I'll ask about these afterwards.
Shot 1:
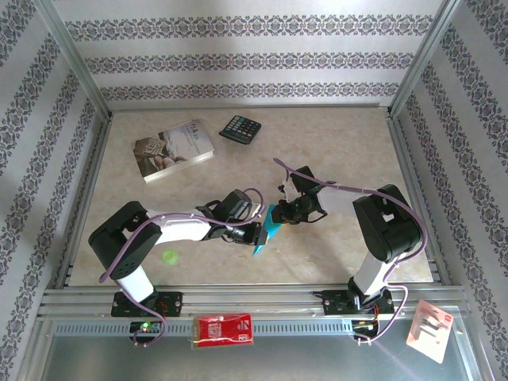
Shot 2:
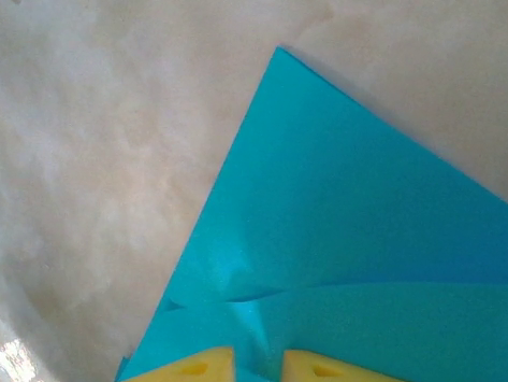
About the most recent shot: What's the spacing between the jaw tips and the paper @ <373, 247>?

0.041 m

